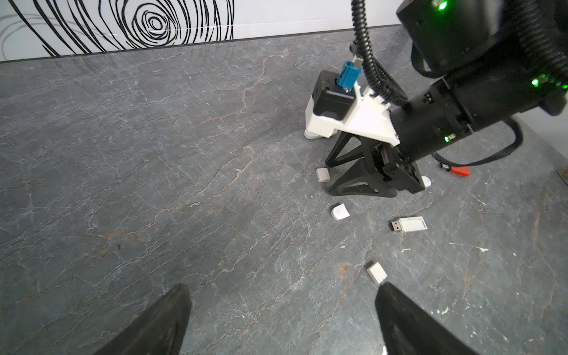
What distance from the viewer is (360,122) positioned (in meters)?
0.191

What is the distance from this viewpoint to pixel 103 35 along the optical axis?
13.07 inches

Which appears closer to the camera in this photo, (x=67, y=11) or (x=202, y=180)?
(x=202, y=180)

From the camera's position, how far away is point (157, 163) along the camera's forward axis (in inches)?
9.98

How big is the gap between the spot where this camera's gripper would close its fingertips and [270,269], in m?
0.138

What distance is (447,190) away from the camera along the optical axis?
33.6 cm

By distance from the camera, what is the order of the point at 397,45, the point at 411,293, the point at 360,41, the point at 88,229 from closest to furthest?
the point at 360,41 → the point at 88,229 → the point at 411,293 → the point at 397,45

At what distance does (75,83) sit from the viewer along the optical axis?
0.925 feet

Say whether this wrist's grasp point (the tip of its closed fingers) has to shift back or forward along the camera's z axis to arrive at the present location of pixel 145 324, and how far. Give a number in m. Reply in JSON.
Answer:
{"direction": "back", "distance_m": 0.027}

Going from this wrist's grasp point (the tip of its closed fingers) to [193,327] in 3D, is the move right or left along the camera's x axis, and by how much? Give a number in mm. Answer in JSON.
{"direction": "left", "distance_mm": 84}

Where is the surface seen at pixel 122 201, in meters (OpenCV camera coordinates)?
(-0.181, 0.023, 0.225)

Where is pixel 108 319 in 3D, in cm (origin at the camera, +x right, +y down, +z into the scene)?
(-15.7, 11.8, 17.8)

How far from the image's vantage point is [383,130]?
196 millimetres

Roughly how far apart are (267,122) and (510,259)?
418 mm

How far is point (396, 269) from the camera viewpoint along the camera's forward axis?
255 mm

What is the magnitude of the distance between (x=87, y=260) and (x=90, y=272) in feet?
0.040

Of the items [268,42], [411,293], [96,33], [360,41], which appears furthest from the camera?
[268,42]

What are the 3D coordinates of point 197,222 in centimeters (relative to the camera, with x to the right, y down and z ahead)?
(-9.9, 4.7, 23.1)

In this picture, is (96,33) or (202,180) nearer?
(202,180)

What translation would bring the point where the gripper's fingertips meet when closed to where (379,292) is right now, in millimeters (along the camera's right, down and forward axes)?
(45, -1, -3)

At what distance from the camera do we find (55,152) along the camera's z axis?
0.767 ft

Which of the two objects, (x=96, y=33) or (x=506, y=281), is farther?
(x=96, y=33)

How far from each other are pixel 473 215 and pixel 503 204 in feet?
0.270

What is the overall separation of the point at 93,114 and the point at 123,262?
0.197 m

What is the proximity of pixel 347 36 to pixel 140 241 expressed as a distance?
23.39 inches

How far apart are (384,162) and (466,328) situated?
222 mm

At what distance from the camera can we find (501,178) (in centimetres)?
37.7
